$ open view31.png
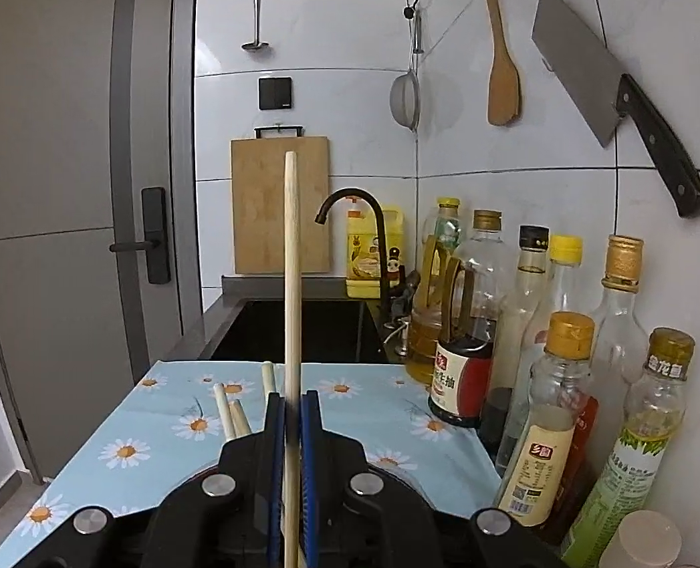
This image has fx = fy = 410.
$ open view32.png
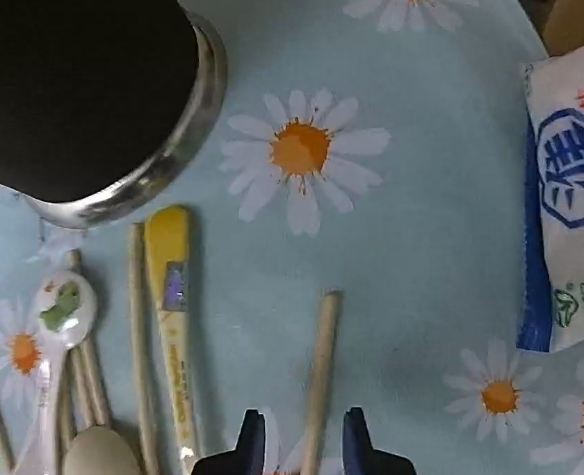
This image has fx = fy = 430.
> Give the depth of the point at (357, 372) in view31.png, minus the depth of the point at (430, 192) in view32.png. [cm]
48.3 cm
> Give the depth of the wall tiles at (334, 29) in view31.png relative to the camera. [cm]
97.0 cm
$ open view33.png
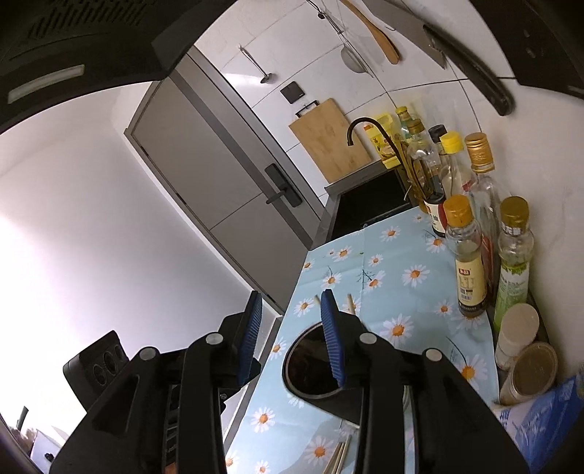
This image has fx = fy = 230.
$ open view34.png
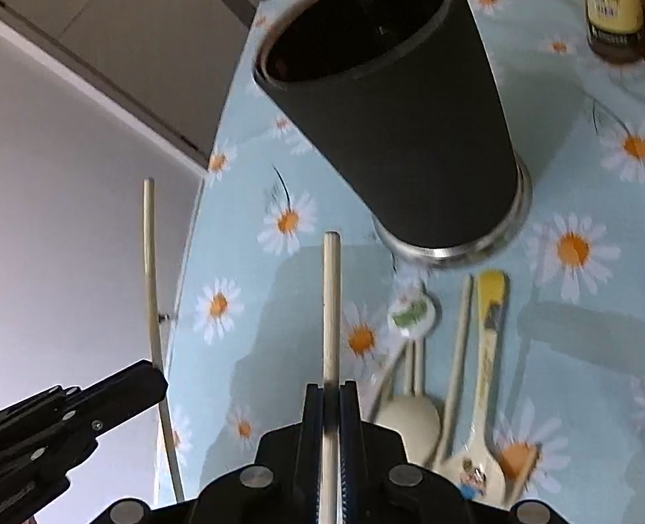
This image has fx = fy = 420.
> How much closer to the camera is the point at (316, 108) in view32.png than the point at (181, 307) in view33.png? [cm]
119.0 cm
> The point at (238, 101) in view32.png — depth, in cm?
17.3 cm
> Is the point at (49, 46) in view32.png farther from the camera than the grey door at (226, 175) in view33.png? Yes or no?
no
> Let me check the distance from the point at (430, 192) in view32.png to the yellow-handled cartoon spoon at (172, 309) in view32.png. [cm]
10.3 cm
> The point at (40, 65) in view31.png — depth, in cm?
91.0 cm
